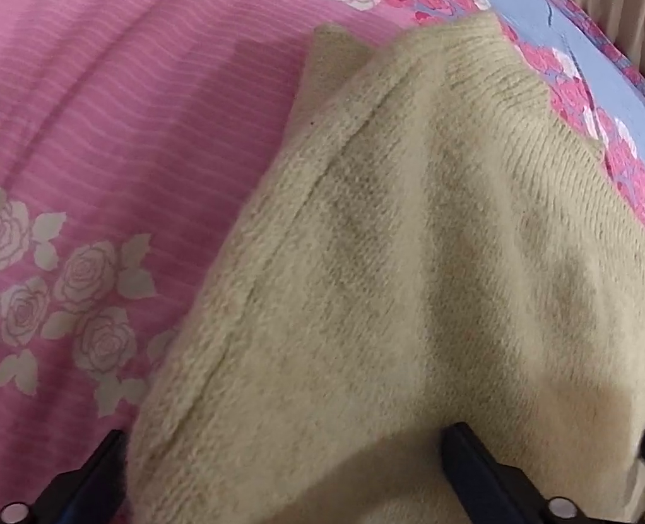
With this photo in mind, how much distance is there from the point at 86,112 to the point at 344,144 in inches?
3.89

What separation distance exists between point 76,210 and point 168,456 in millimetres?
88

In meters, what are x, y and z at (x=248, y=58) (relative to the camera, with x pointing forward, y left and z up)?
(0.150, 0.030, 0.089)

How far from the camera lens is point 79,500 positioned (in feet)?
0.203

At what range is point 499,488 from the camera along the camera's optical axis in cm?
7.5

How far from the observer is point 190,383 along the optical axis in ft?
0.247

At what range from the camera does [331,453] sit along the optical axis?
0.090 metres

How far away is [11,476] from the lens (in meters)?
0.081

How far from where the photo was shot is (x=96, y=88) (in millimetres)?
124

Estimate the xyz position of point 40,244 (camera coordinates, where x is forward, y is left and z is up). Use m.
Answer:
(0.104, 0.093, 0.009)

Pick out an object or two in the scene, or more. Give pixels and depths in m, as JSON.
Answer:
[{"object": "pink rose sheet", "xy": [3, 115], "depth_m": 0.109}]

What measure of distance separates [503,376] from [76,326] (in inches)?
5.44

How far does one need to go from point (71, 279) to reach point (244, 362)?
69 mm

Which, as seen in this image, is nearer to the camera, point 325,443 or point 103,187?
point 325,443

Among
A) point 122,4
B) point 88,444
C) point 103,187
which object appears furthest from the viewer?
point 122,4

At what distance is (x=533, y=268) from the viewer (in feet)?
0.444

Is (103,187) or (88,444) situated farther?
(103,187)

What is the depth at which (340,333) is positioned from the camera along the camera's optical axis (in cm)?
9.6
